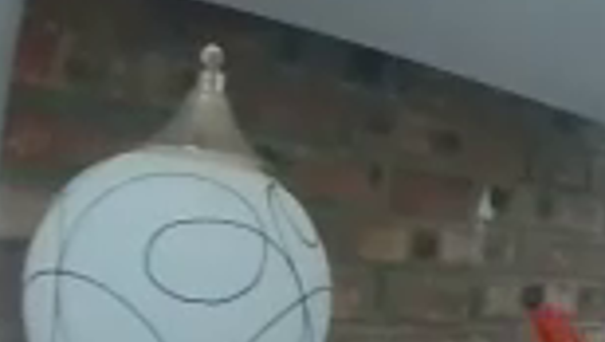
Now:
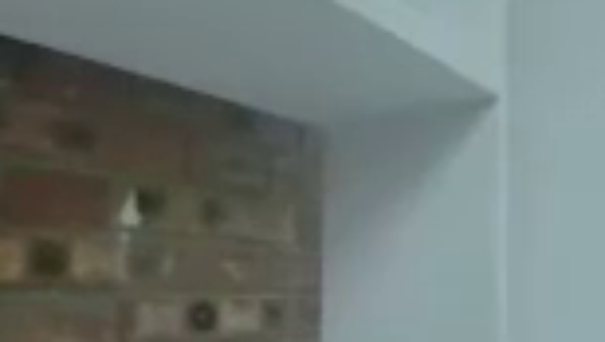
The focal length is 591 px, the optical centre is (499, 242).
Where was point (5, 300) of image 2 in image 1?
[390, 278]
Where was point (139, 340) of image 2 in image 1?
[486, 315]
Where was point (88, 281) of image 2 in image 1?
[452, 264]
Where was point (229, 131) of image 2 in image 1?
[560, 135]
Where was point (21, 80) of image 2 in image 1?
[404, 93]
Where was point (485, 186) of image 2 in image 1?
out of view
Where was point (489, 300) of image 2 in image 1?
out of view
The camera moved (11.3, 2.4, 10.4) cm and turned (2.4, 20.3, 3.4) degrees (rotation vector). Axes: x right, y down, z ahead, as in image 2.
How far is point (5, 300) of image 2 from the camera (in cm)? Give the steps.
In image 1: (390, 278)
Lens distortion: too large to triangulate
Depth by eye ≈ 42.1 cm
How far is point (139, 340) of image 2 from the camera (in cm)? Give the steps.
In image 1: (486, 315)
Lens distortion: too large to triangulate
Depth by eye ≈ 53.5 cm
